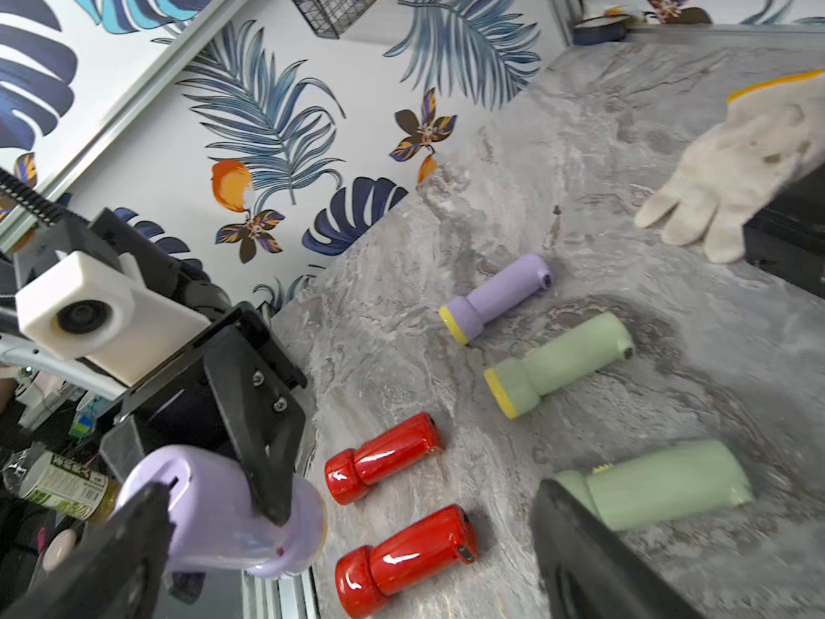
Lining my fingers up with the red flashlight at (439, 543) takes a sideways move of 68 millimeters to the right.
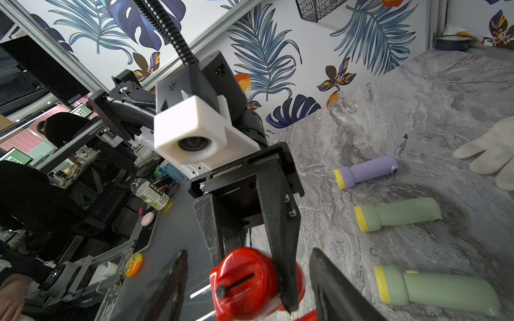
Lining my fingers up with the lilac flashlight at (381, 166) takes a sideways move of 282 millimeters to the right.
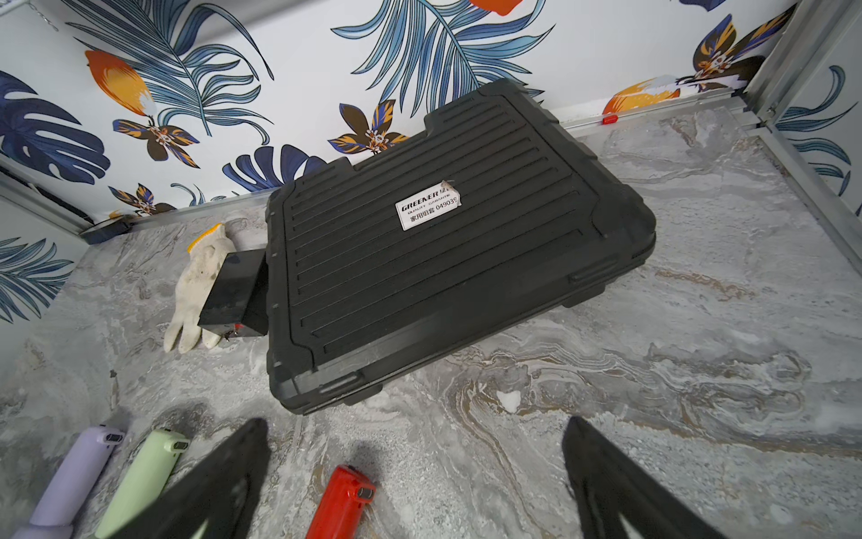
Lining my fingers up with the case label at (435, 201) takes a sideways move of 16 millimeters to the right.
